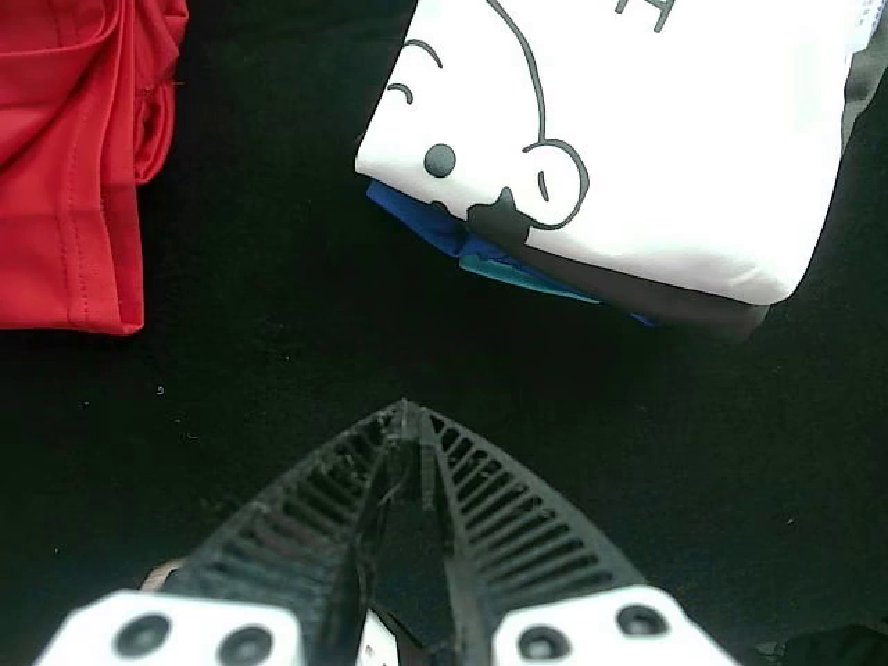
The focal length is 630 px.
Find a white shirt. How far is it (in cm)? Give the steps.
Position in the image: (625, 125)
Opposite edges: (355, 167), (838, 167)
Size in the image = 838 - 355 = 483 px
Real size: about 15.5 cm
Depth = focal length * real size / size in the image = 630 * 15.5 / 483 = 20.2 cm
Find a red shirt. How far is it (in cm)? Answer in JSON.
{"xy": [70, 154], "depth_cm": 22.3}
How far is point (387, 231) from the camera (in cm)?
26.7
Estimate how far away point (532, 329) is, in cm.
28.2
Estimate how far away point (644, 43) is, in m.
0.200
